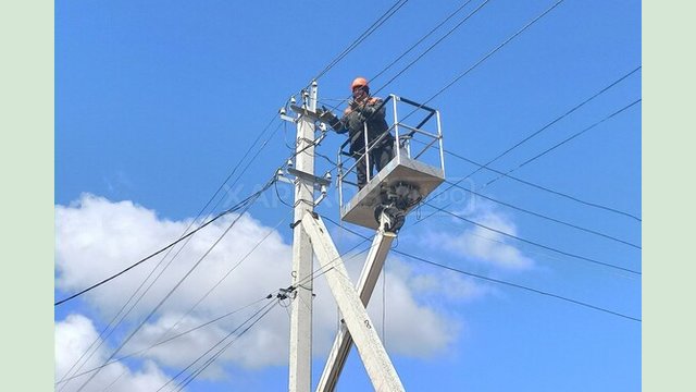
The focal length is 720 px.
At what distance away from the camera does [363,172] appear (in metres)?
11.8

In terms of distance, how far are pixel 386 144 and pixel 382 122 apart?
0.50 m

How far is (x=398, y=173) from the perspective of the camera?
10625 millimetres

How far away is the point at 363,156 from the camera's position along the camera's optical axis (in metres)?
11.6

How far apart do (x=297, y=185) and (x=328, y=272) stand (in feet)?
6.88

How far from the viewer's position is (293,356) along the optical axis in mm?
10344

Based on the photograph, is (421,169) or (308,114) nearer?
(421,169)

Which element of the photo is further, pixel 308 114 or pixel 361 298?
pixel 308 114

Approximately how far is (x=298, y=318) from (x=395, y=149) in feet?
9.91

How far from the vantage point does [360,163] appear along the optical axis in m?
11.9

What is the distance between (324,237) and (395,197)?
1290 millimetres

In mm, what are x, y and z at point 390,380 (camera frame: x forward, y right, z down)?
(8828, 528, 2266)

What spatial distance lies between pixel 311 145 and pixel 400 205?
249 centimetres

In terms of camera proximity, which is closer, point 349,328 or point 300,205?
point 349,328

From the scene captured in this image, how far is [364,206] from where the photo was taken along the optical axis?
37.1 ft

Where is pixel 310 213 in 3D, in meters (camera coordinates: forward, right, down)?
(11.66, -0.61, 0.29)

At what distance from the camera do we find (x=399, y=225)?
10875mm

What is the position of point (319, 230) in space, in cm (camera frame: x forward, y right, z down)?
(1132, -45, 54)

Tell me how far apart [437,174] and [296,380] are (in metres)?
3.66

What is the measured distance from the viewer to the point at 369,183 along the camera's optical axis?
11070 millimetres

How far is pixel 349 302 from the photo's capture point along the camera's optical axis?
33.1 feet
